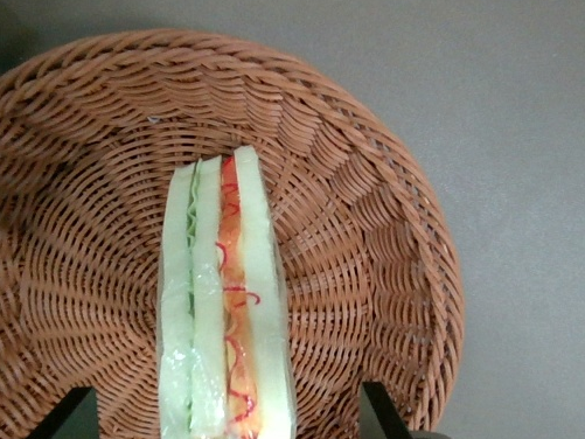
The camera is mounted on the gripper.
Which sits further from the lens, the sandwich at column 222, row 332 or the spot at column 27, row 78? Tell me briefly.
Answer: Looks like the spot at column 27, row 78.
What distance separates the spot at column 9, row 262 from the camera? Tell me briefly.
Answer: Estimated at 266 mm.
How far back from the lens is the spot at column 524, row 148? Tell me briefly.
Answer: It's 265 mm away.
